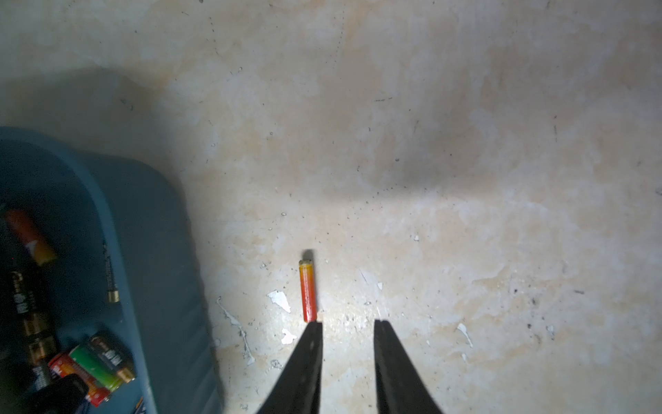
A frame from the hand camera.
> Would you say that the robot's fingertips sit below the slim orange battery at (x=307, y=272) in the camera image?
Yes.
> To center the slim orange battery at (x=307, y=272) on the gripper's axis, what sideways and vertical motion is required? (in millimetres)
Shift 22mm left and 28mm down.
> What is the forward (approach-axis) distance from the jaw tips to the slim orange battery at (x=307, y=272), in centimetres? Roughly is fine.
Estimated 7cm.
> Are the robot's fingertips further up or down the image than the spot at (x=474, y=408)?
The robot's fingertips are further up in the image.
